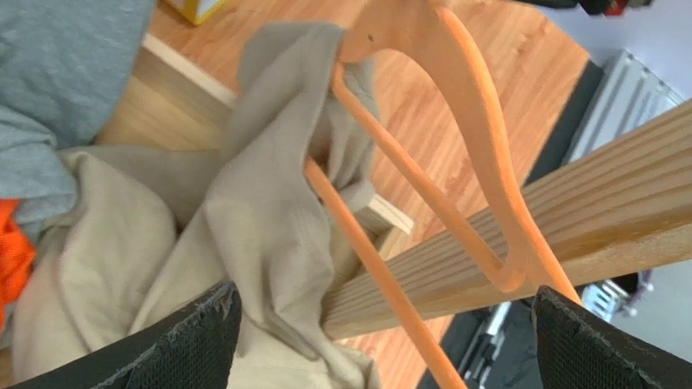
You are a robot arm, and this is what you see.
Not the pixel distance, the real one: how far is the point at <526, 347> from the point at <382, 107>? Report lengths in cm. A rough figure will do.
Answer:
30 centimetres
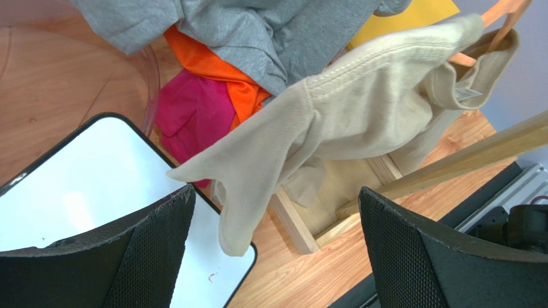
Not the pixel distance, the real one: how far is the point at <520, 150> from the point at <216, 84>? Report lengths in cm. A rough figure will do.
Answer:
38 centimetres
